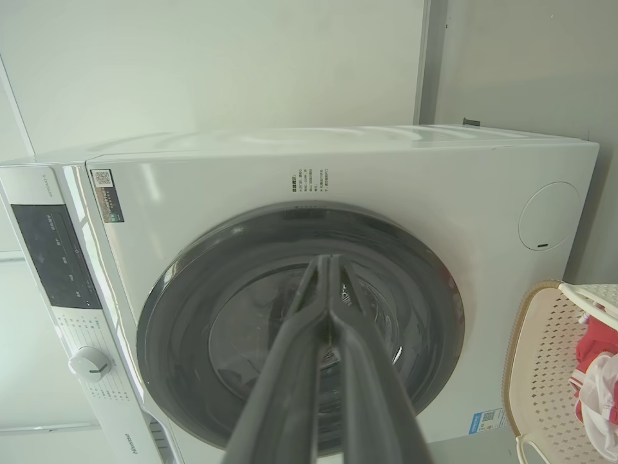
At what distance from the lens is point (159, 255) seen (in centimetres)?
45.0

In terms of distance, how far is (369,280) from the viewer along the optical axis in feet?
1.558

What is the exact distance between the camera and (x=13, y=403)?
1396 millimetres

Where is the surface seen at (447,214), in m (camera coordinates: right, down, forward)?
(0.201, -0.026, 0.444)

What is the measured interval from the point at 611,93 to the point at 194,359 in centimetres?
75.1

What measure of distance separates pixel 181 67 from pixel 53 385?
55.46 inches

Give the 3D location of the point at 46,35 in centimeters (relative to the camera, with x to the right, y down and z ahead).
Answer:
(-69.6, -52.2, 91.2)

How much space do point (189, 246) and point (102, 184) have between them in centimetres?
12.5

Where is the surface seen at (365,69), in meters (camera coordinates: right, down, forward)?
(0.170, -0.485, 0.964)

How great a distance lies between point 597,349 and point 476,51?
75.0cm

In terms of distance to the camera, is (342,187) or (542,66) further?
(542,66)

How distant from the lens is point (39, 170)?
45.2cm

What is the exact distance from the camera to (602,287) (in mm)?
351

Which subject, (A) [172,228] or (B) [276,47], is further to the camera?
(B) [276,47]

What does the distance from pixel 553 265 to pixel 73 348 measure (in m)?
0.813

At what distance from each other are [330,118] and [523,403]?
0.895m

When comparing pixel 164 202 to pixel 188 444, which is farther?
pixel 188 444

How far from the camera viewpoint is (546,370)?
0.461 m

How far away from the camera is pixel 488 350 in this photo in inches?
21.06

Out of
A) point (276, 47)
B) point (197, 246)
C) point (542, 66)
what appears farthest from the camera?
point (276, 47)

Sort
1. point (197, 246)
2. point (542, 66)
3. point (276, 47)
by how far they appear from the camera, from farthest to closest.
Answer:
point (276, 47), point (542, 66), point (197, 246)

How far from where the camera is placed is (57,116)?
38.81 inches

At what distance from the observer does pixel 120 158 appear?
41.5 cm
